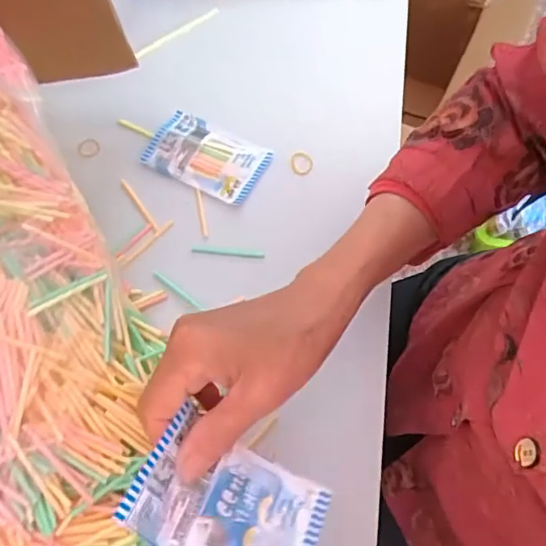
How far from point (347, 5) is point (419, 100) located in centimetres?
83.0

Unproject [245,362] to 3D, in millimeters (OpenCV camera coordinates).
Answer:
(-13, 44, 261)

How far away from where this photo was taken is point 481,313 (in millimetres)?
390

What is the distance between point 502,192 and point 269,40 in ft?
1.189

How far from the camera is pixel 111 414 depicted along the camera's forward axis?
34.8 cm

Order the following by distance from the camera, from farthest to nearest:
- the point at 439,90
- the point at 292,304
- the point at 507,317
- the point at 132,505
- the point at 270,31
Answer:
the point at 439,90 → the point at 270,31 → the point at 507,317 → the point at 292,304 → the point at 132,505

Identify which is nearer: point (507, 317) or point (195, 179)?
point (507, 317)

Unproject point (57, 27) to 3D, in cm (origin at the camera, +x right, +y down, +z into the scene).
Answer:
(-18.2, -20.7, 44.4)

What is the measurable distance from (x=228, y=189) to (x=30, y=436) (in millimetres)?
248

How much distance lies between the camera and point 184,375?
10.21 inches

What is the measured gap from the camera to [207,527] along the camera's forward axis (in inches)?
10.40

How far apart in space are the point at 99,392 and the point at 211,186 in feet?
0.661

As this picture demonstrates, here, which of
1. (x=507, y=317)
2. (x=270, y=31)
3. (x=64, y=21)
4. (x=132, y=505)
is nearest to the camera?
(x=132, y=505)

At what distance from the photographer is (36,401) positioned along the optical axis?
330mm

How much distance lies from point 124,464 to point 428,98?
4.136ft

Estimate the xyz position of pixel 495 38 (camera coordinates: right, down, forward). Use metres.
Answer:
(0.470, -0.496, 1.110)

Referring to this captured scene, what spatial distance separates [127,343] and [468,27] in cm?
116.0

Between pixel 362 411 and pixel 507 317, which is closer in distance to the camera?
pixel 507 317

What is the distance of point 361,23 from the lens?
59.8cm

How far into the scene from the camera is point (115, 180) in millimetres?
476

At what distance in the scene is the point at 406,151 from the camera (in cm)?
33.6

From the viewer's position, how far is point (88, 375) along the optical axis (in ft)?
1.147
